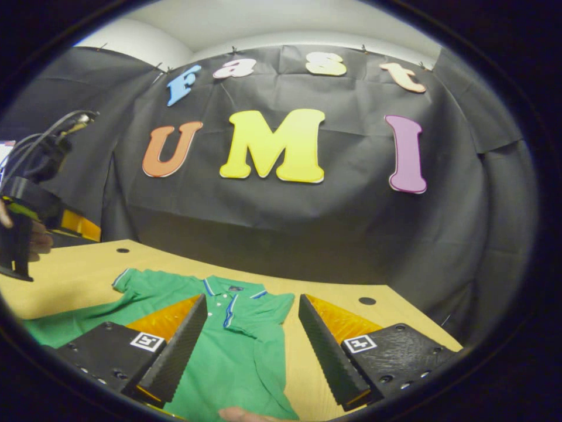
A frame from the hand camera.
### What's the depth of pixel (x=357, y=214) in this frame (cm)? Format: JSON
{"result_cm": 53.4}

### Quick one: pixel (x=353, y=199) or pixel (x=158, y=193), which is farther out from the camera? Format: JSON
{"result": "pixel (x=158, y=193)"}

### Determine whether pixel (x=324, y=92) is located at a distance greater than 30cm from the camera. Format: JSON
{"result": true}

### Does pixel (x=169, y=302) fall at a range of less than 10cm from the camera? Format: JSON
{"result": false}

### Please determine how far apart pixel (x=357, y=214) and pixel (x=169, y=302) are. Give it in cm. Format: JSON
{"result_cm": 55.9}

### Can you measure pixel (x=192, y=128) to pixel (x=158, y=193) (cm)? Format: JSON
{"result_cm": 35.9}

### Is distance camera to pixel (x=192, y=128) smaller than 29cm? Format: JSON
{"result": false}

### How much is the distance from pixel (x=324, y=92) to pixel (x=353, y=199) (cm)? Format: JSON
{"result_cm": 50.8}

